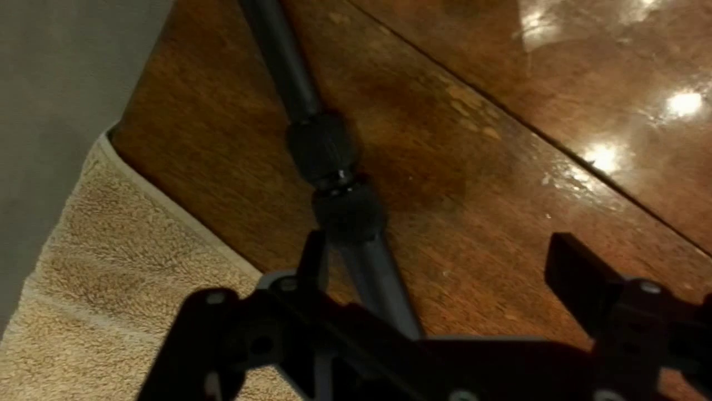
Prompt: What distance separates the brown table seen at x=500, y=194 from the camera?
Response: 21.1 centimetres

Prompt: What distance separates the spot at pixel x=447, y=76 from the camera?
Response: 19.8 centimetres

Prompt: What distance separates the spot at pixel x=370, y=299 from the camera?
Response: 21.0 centimetres

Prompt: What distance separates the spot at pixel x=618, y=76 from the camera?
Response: 19.3 centimetres

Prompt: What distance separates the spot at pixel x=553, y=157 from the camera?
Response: 20.5 centimetres

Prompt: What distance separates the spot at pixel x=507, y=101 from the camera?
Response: 19.9 centimetres

